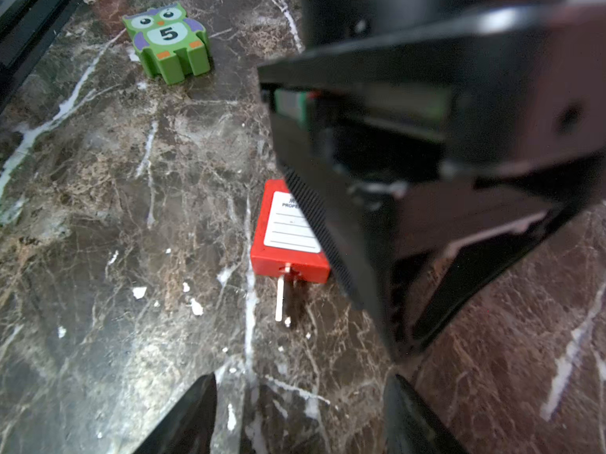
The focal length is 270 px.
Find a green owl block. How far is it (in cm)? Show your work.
Pixel: (171, 40)
Opposite edges: (137, 54), (205, 30)
Apparent span = sqrt((205 - 137)^2 + (54 - 30)^2) = 72 px
Physical span: about 5.4 cm
Distance = focal length * physical span / apparent span = 270 * 5.4 / 72 = 20.2 cm
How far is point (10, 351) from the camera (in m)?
0.12
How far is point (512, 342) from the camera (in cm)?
13.0
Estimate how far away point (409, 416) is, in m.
0.07
